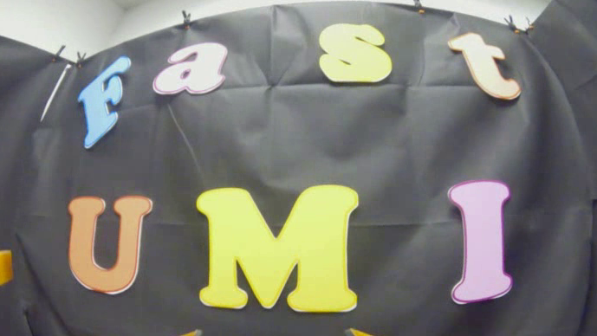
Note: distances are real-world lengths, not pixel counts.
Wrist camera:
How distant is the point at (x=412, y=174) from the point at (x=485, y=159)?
~8.0 inches
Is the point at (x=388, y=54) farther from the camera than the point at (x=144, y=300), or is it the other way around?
The point at (x=388, y=54)
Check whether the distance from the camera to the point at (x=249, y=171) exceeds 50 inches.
No
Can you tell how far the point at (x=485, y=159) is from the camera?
~23.0 inches
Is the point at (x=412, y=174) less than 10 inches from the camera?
No
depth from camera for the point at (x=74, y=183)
~25.9 inches
